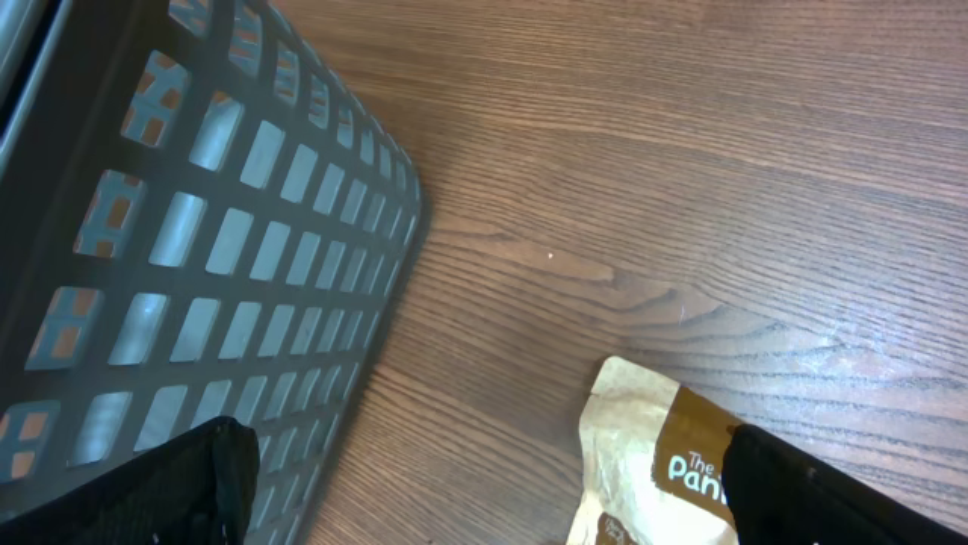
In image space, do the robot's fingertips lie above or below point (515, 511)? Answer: above
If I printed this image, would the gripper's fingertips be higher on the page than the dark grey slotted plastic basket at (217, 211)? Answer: no
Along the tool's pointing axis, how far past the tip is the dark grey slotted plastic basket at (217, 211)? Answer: 9.7cm
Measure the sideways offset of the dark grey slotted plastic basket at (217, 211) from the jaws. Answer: left by 9.6cm
